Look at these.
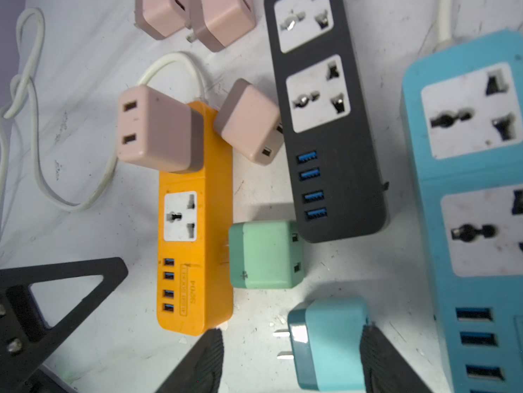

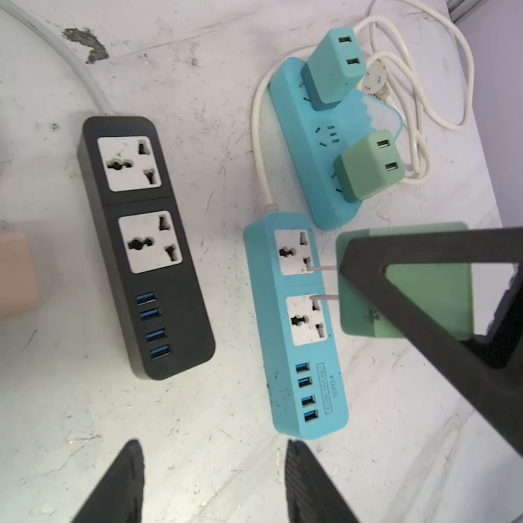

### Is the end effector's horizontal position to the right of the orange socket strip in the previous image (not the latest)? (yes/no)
Yes.

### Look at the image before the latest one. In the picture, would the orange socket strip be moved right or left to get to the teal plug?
Right.

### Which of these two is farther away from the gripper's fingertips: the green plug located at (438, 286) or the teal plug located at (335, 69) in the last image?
The teal plug.

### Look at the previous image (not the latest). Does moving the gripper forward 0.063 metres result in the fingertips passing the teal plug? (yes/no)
Yes.

